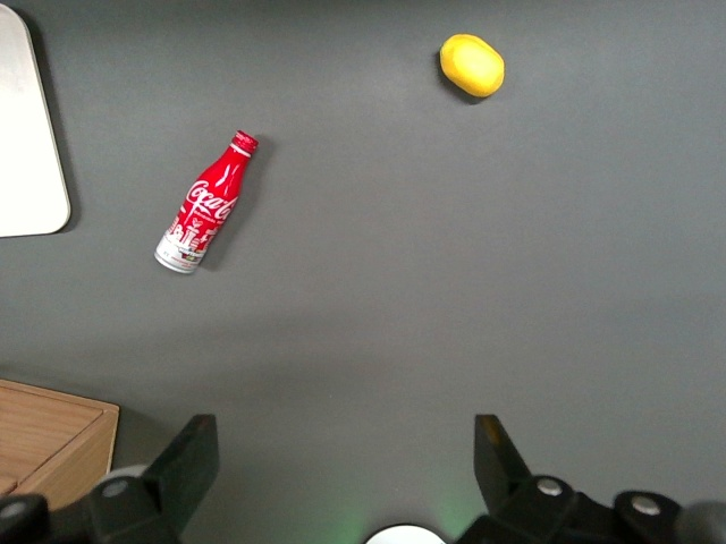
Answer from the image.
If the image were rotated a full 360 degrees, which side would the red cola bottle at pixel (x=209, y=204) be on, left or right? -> left
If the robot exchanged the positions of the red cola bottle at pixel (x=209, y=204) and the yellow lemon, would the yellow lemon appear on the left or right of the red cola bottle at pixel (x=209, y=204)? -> left
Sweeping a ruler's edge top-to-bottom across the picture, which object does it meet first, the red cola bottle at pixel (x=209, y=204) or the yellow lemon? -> the yellow lemon
